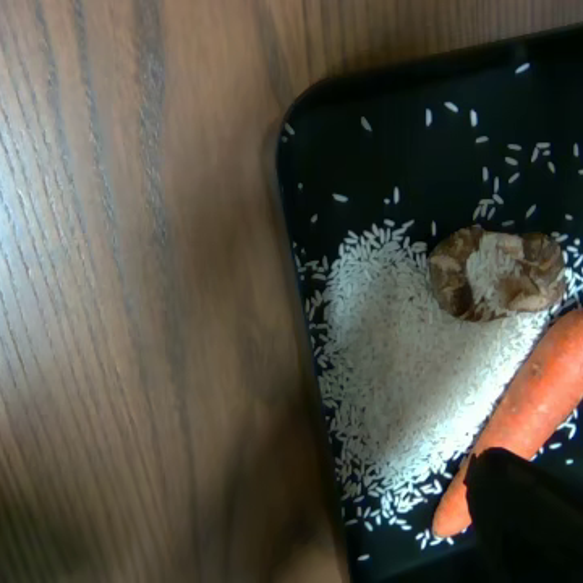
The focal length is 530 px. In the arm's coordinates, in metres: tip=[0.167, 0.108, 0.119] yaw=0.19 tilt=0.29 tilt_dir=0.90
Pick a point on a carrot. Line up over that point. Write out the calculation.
Carrot: at (567, 363)
Spot straight below the gripper: (148, 290)
Gap right in the image ~ 0.189 m
Gap up in the image ~ -0.035 m
Image right, in the arm's axes = (cos(yaw), sin(yaw)) = (cos(0.19), sin(0.19)) = (0.982, 0.189)
Image up, in the arm's axes = (-sin(yaw), cos(yaw)) = (-0.189, 0.982)
Move = gap right * image right + gap up * image up = 0.189 * (0.982, 0.189) + (-0.035) * (-0.189, 0.982) = (0.192, 0.001) m
Target = tip + move = (0.167, 0.108) + (0.192, 0.001) = (0.359, 0.109) m
Length of the move = sqrt(0.192**2 + 0.001**2) = 0.192 m
Lined up to begin with (within 0.02 m)? 0.192 >= 0.02, so no
